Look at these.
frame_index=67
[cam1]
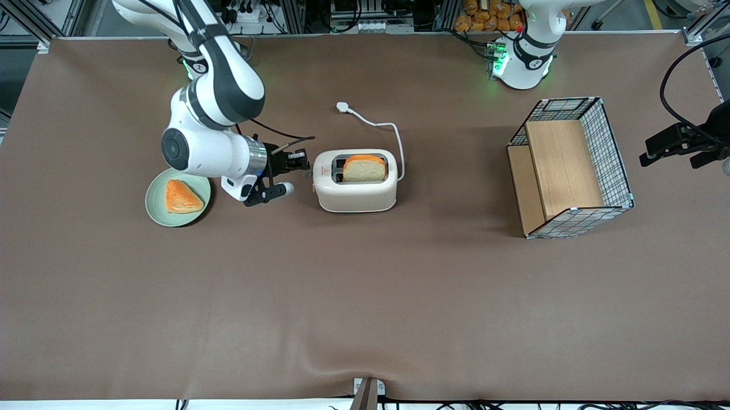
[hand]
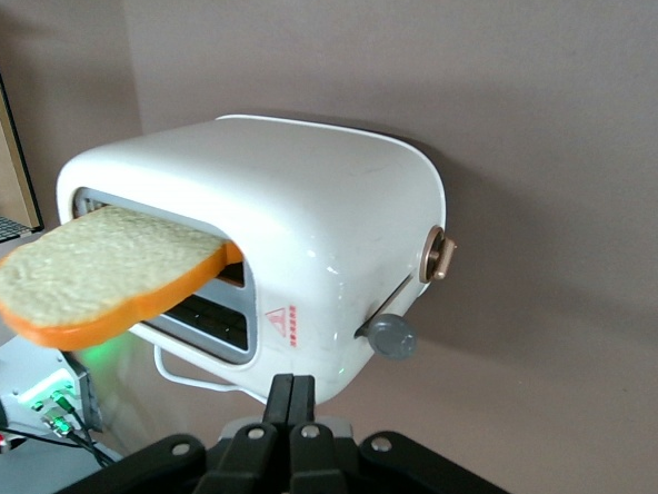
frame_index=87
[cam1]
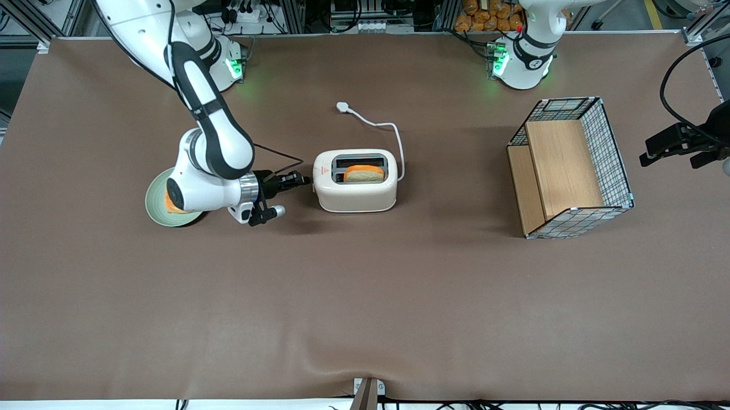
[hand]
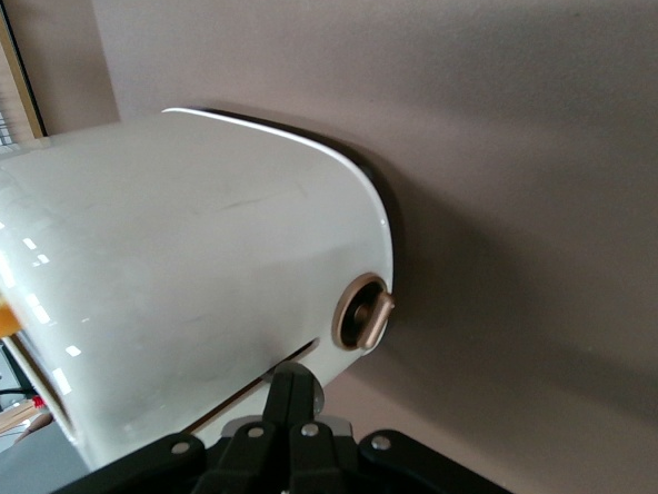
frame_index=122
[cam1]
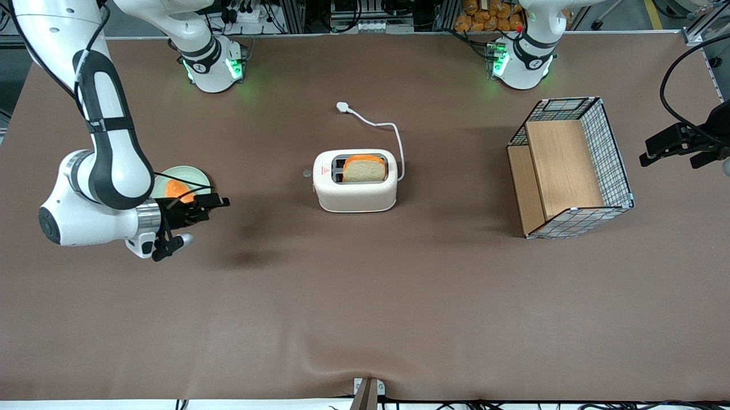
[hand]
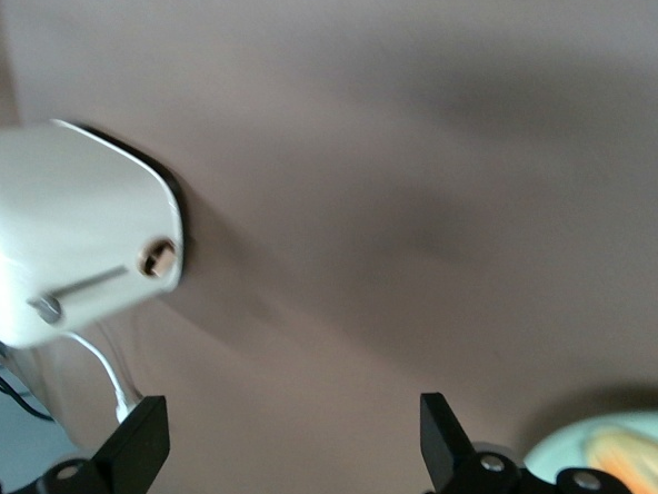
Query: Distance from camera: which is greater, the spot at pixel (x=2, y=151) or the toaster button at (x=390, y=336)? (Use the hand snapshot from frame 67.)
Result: The spot at pixel (x=2, y=151).
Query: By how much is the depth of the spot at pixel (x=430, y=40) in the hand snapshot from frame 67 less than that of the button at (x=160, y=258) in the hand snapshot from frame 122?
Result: 10.3 cm.
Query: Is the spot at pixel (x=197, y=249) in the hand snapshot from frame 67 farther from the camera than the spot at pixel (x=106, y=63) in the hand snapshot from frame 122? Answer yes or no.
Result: No.
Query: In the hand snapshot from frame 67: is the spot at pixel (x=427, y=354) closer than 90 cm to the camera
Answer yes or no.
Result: Yes.
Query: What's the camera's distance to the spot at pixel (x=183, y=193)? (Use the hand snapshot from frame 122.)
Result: Approx. 40.4 cm.
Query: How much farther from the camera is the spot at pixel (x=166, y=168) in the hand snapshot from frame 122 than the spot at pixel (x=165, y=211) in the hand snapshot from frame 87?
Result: 24.6 cm.
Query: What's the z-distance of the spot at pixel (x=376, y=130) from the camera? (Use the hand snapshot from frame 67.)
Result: Approx. 32.2 cm.
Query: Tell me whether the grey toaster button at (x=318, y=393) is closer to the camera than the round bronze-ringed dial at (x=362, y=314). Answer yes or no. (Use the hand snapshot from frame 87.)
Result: Yes.
